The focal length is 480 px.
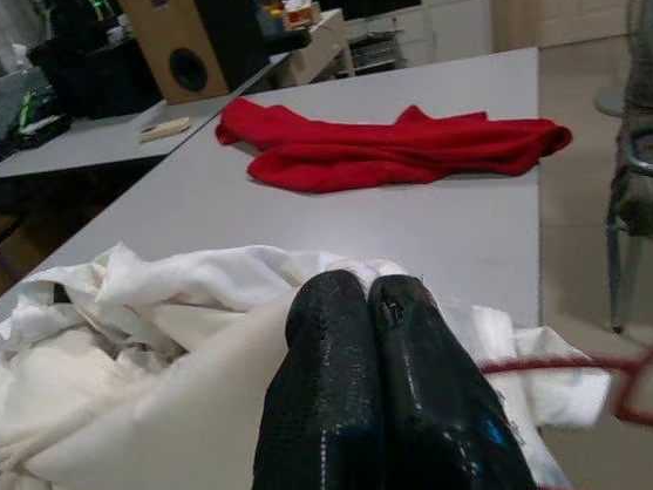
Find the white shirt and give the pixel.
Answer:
(179, 386)

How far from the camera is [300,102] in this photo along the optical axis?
1029 mm

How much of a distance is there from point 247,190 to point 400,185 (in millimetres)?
245

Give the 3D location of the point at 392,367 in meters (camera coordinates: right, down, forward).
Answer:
(0.009, 0.017, 0.067)

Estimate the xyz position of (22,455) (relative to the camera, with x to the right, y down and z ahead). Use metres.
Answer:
(-0.201, 0.139, 0.311)

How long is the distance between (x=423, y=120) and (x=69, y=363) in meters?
0.583

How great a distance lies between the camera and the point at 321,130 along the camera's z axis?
0.746m

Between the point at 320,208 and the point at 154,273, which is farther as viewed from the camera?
the point at 320,208

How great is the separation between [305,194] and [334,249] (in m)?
0.155

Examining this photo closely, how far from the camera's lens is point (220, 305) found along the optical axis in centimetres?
34.3

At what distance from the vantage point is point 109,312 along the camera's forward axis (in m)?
0.374

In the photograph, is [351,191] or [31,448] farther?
[351,191]

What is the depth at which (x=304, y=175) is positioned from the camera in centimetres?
70.1

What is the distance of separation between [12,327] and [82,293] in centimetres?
6.9

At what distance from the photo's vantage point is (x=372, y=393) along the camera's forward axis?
0.062 m

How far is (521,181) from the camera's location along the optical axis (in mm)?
574

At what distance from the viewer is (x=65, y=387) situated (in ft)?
1.164

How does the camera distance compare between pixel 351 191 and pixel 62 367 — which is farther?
pixel 351 191
